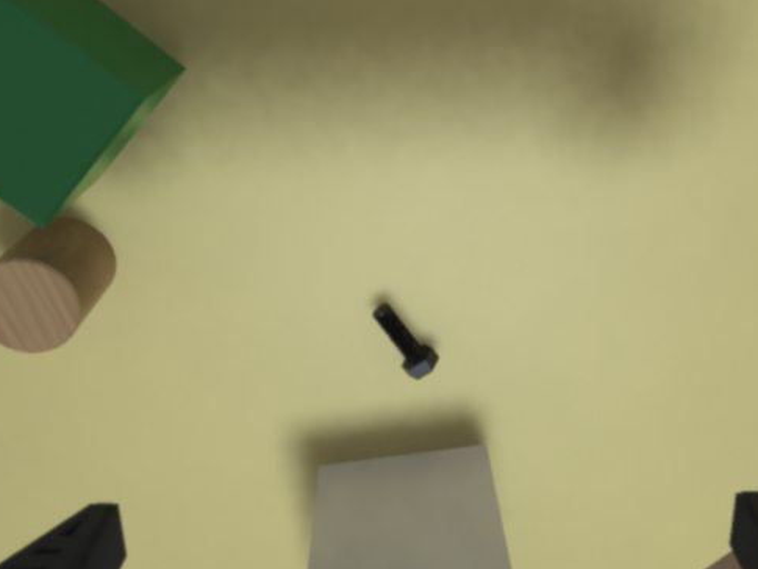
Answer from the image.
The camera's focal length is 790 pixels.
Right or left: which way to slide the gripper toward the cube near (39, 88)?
left

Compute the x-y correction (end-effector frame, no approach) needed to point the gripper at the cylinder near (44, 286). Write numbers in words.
nine centimetres to the left, one centimetre up

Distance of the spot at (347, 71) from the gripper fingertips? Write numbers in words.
twelve centimetres

